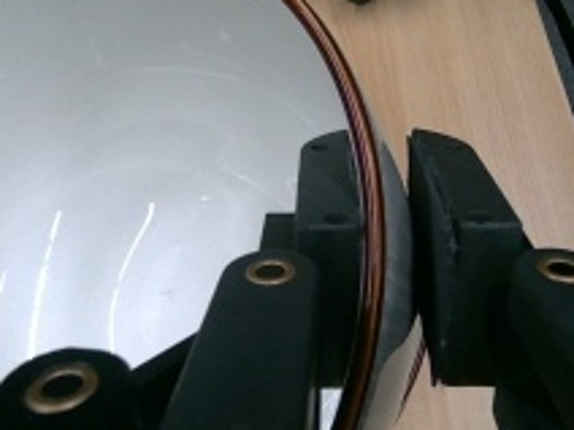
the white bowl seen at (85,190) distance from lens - 18.3 cm
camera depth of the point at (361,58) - 31.6 cm
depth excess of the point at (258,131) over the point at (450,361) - 7.7 cm
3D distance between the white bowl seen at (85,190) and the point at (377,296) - 12.4 cm
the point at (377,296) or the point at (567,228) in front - the point at (377,296)
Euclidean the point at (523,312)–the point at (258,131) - 10.4 cm
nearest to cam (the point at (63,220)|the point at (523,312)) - the point at (523,312)
